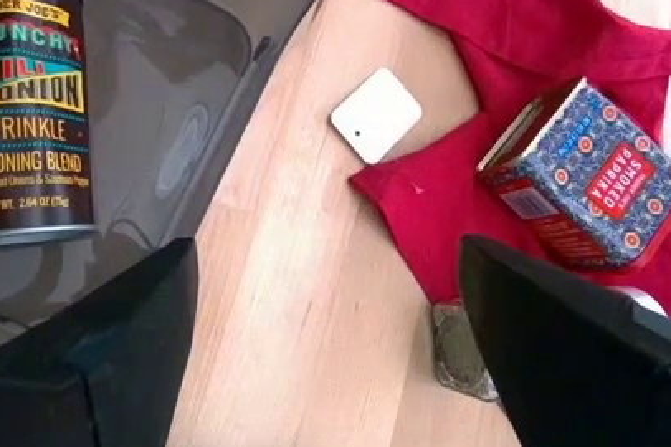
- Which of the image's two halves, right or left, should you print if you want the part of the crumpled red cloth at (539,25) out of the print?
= left
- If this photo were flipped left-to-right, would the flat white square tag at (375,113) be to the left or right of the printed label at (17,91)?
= left
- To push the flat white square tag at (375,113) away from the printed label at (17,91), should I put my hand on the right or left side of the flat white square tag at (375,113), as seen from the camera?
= left
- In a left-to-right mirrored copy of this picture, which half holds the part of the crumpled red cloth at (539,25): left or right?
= left
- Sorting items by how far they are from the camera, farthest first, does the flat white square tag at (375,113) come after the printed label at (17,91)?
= no
